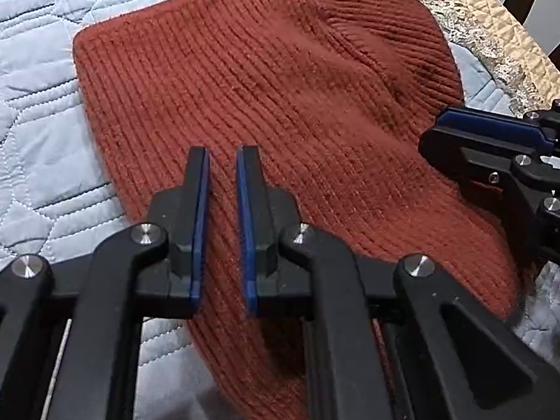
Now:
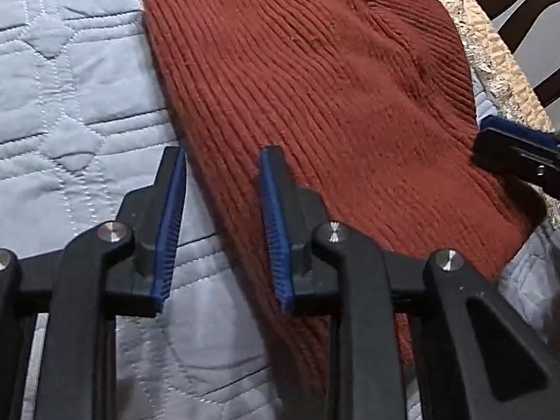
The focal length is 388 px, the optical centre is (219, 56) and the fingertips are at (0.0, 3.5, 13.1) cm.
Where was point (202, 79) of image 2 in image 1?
[130, 155]
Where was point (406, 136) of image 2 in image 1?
[377, 180]
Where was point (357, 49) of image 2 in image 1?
[312, 84]
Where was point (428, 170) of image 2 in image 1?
[408, 216]
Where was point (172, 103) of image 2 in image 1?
[111, 179]
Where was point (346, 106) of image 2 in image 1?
[298, 161]
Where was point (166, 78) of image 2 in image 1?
[101, 152]
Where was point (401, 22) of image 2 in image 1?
[369, 36]
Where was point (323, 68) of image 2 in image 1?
[269, 119]
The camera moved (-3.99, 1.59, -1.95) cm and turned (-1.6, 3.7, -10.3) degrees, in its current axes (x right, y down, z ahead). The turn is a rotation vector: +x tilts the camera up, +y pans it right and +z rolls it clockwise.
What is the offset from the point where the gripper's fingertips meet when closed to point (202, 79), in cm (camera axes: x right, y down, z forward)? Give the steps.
In image 1: (130, 155)
Lens distortion: small
With the camera's turn undone = (130, 155) rotated by (1.6, -3.7, 10.3) degrees = (88, 125)
Parallax in x = 88 - 202 = -114 px
Pixels from centre = 88 - 219 = -131 px
Depth = (focal length × move right - pixels from centre × move ahead) / parallax = (388 × (-3.99) - (-131) × (-1.95)) / (-114) = (-1548.12 - 255.45) / (-114) = -1803.57 / (-114) = 15.8 cm
Right of the camera = (x - centre x) × depth / focal length = (202 - 219) × 15.8 / 388 = -0.7 cm
Down from the camera = (y - centre y) × depth / focal length = (79 - 56) × 15.8 / 388 = 0.9 cm
From the fingertips = (right, down, depth) - fingertips = (-0.7, 0.9, 15.8) - (0.0, 3.5, 13.1) = (-0.7, -2.6, 2.7) cm
Between the fingers? no
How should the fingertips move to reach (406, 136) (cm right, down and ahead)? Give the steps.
In image 1: (377, 180)
Lens distortion: too large to triangulate
Estimated depth ≈ 15.4 cm
Right of the camera ≈ 8.2 cm
Down from the camera ≈ 3.5 cm
From the fingertips = (right, down, depth) - fingertips = (8.2, 3.5, 15.4) - (0.0, 3.5, 13.1) = (8.2, 0.0, 2.3) cm
Between the fingers? no
